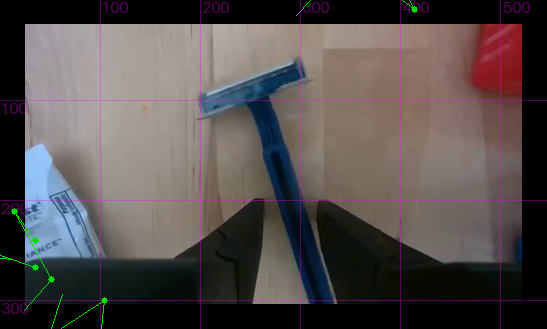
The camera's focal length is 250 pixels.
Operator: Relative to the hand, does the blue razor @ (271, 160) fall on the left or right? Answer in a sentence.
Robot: Horizontally, the blue razor @ (271, 160) is offset from the gripper to the left.
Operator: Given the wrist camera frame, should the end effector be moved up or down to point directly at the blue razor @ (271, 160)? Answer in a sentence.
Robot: In the camera picture, the vertical way to aim at the blue razor @ (271, 160) is up.
